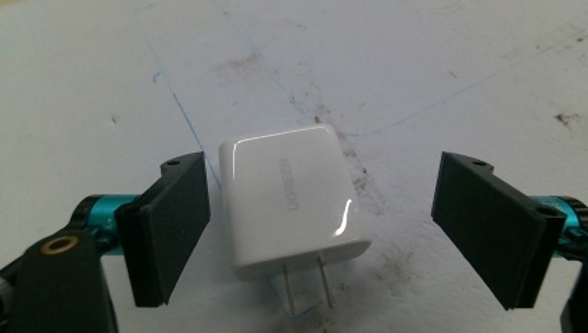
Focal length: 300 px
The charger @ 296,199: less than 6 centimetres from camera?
No
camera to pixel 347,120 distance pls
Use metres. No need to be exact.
I'd estimate 0.15 metres.
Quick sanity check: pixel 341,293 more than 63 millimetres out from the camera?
Yes
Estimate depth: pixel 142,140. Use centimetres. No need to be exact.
The camera is 15 centimetres from pixel 142,140.
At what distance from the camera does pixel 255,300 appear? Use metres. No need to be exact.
About 0.11 metres from the camera.
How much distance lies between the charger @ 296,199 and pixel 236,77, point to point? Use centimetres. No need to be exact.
Roughly 10 centimetres.
